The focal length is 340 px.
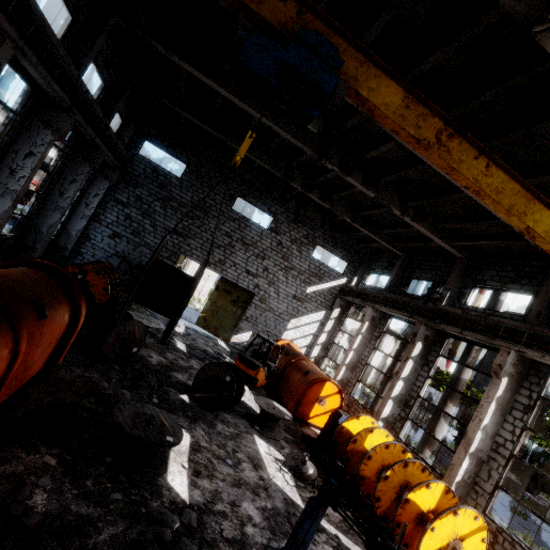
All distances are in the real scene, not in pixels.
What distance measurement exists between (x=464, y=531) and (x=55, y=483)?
28.3 ft

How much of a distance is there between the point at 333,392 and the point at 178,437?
965cm

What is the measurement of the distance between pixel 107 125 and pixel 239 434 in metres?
13.4

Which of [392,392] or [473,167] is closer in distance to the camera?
[473,167]

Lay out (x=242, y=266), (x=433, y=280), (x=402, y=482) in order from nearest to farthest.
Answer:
(x=402, y=482), (x=433, y=280), (x=242, y=266)

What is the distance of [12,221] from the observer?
28.2 m

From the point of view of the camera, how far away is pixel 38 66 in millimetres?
8598

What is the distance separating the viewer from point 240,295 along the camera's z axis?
77.1ft

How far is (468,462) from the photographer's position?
36.9 feet

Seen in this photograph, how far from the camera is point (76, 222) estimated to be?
19.6m

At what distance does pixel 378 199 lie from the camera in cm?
1471

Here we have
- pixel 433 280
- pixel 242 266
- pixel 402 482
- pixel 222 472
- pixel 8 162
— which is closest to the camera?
pixel 222 472

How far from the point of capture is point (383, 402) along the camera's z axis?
616 inches

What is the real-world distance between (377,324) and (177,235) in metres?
13.4

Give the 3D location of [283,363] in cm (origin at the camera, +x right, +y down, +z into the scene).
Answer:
(47, 476, 1836)

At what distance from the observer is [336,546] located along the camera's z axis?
7.74 m

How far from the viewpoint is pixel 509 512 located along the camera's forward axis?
20447mm

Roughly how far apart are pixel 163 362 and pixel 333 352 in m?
33.8

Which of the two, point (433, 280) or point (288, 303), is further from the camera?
point (288, 303)

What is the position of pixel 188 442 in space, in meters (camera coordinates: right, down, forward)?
(-2.18, 4.25, 8.68)

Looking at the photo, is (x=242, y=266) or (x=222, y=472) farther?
(x=242, y=266)

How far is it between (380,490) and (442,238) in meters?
10.9

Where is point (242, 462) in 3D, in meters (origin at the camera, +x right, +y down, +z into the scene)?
(-0.85, 5.05, 9.19)
